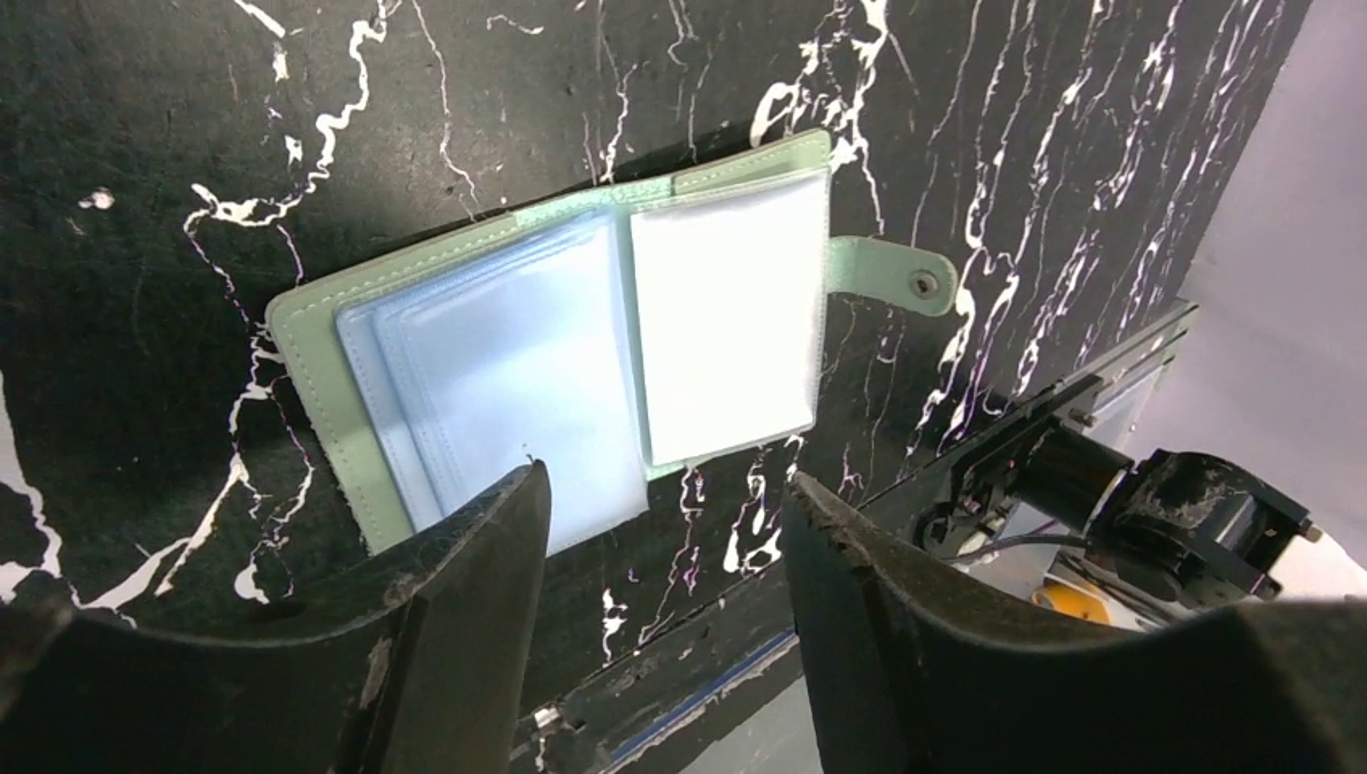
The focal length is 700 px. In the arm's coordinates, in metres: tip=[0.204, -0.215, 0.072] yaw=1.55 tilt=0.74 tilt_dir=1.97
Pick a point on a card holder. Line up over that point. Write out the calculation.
Card holder: at (484, 355)
Where the gripper would land: (537, 376)
Gap right in the picture ≈ -0.013 m
Gap up in the picture ≈ 0.012 m
Picture right, in the arm's axes = (cos(yaw), sin(yaw)) = (cos(1.55), sin(1.55)) = (0.021, 1.000)
Picture up, in the arm's axes = (-sin(yaw), cos(yaw)) = (-1.000, 0.021)
Move = gap right × picture right + gap up × picture up = -0.013 × (0.021, 1.000) + 0.012 × (-1.000, 0.021) = (-0.012, -0.013) m
Goal = tip + move = (0.204, -0.215) + (-0.012, -0.013) = (0.192, -0.228) m
Distance to move = √((-0.012)² + (-0.013)²) = 0.018 m
Already lined up (within 0.02 m)? 0.018 < 0.02, so yes
